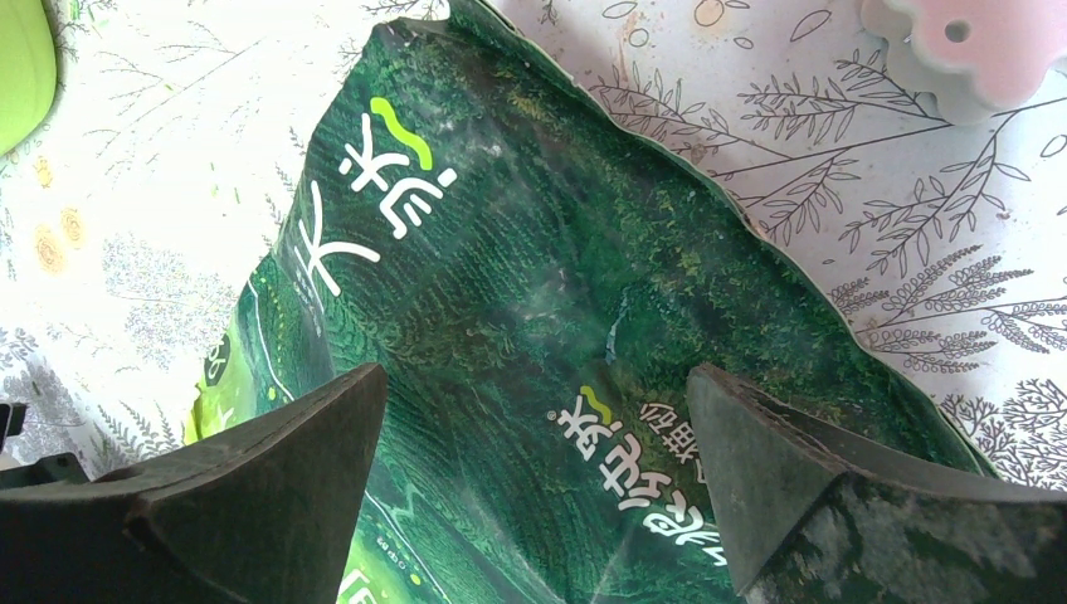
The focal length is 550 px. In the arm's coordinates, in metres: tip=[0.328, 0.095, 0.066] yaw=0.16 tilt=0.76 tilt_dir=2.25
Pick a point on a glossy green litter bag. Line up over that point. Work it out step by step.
Glossy green litter bag: pixel (512, 257)
Going straight down, the gripper lands at: (556, 359)
Error right in the image: about -0.013 m
Error up in the image: about 0.030 m
Image right, in the arm's axes = (cos(yaw), sin(yaw)) = (cos(0.16), sin(0.16)) = (0.987, 0.159)
Image up, in the arm's axes = (-sin(yaw), cos(yaw)) = (-0.159, 0.987)
Move = error right * image right + error up * image up = -0.013 * (0.987, 0.159) + 0.030 * (-0.159, 0.987) = (-0.018, 0.028) m
Target = tip + move = (0.328, 0.095) + (-0.018, 0.028) = (0.310, 0.123) m
Length of the move = sqrt((-0.018)^2 + 0.028^2) = 0.033 m
Lined up already (within 0.02 m)? 0.033 >= 0.02, so no
